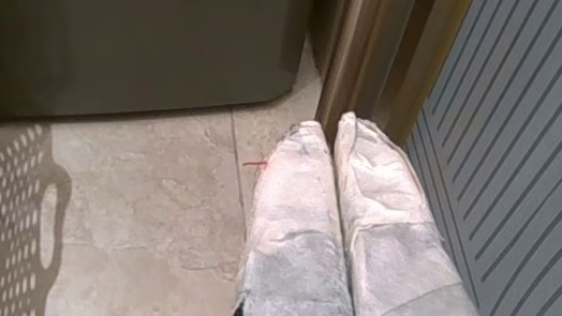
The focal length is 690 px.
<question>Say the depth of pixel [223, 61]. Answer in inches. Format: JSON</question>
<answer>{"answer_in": 33.2}</answer>
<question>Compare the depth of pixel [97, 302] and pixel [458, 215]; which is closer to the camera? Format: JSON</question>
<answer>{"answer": "pixel [458, 215]"}</answer>
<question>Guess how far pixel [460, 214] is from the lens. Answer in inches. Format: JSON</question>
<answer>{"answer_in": 14.5}</answer>
